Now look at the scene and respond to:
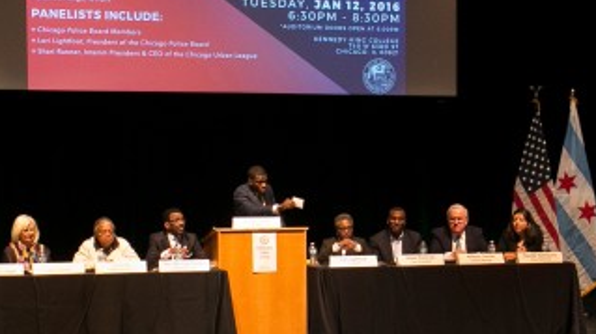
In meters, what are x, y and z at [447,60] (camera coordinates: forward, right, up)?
(11.39, 1.32, 0.94)

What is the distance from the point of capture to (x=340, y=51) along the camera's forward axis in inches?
436

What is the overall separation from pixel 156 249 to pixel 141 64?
6.42 ft

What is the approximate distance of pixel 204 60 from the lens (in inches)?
425

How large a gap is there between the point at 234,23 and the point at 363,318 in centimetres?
300

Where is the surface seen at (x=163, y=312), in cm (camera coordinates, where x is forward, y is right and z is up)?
(884, -91, -99)

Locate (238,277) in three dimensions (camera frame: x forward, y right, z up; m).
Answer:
(9.01, -0.41, -0.77)

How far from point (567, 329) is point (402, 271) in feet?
4.45

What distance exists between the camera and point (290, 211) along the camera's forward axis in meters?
13.1

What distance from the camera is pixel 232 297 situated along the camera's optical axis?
29.5 ft

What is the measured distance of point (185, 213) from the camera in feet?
42.9

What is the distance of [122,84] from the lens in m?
10.6

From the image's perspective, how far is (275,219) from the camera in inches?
361

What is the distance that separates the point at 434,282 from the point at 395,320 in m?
0.39

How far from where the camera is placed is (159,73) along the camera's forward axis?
10701mm

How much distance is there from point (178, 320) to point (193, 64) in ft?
8.83

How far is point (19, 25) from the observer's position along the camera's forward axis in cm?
1052

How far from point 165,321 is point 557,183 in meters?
3.98
